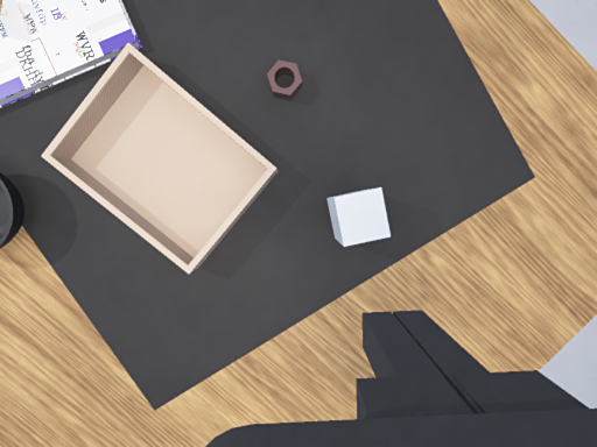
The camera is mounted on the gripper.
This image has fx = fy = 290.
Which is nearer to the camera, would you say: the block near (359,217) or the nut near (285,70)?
The block
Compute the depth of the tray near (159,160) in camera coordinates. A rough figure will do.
Roughly 0.25m
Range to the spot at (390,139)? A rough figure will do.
Roughly 0.25m
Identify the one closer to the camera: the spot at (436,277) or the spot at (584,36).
The spot at (436,277)
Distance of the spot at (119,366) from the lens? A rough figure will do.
Roughly 0.27m
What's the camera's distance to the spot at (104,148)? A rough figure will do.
Roughly 0.25m
